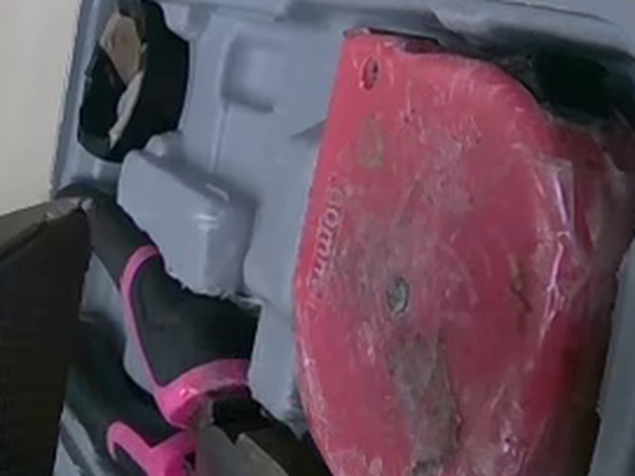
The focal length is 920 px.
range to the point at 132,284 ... 19 centimetres.
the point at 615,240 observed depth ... 9 centimetres.
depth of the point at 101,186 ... 24 centimetres.
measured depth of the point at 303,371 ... 13 centimetres.
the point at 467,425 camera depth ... 10 centimetres.
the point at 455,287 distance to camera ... 10 centimetres.
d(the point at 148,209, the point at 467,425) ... 11 centimetres.
